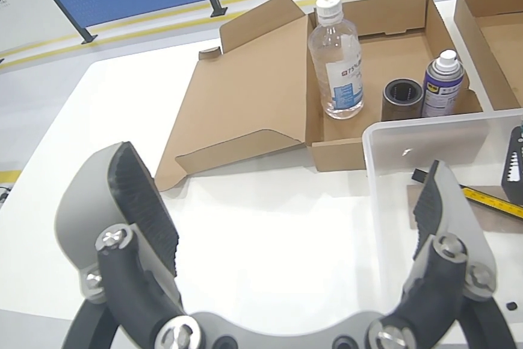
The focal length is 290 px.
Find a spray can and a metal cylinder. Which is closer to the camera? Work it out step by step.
Spray can: pixel (444, 75), depth ~ 34.3 cm
Metal cylinder: pixel (401, 97), depth ~ 39.6 cm
Comparison: 34.3 < 39.6
Answer: spray can
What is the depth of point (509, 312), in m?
0.270
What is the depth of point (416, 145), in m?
0.346
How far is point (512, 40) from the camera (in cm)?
47.8
